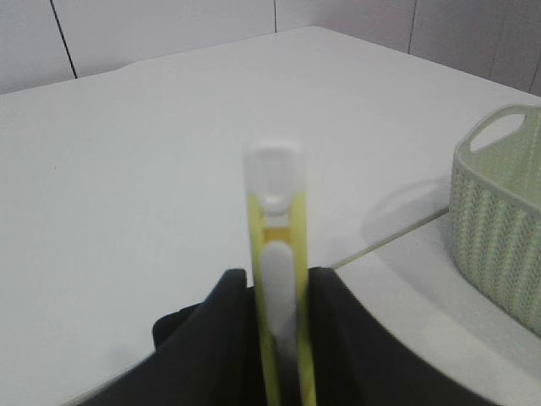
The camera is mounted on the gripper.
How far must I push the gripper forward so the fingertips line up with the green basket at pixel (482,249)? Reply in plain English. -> Something like 13.3 centimetres.
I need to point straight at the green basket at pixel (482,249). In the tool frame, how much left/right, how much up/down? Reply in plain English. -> You'd move 12.9 centimetres to the right and 5.3 centimetres down.
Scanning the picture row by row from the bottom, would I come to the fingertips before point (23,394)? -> No.
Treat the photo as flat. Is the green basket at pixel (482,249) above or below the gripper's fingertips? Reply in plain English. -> The green basket at pixel (482,249) appears above the gripper's fingertips in the photo.
